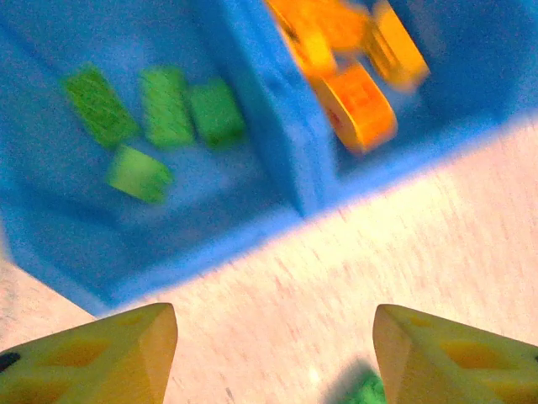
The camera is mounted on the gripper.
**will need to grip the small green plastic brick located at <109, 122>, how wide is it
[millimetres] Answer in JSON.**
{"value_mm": 33}

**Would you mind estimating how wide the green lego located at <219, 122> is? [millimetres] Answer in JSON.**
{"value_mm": 34}

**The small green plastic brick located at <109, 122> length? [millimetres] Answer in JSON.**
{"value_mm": 67}

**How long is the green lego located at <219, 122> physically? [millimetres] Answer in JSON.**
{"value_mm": 48}

